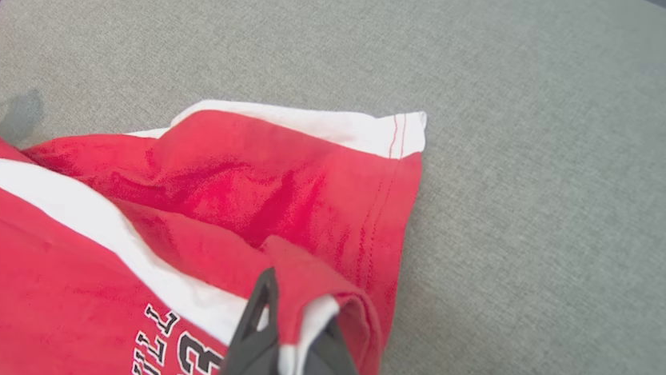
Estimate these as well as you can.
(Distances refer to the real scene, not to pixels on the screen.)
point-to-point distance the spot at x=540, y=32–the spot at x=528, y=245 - 118 mm
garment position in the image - x=89, y=257
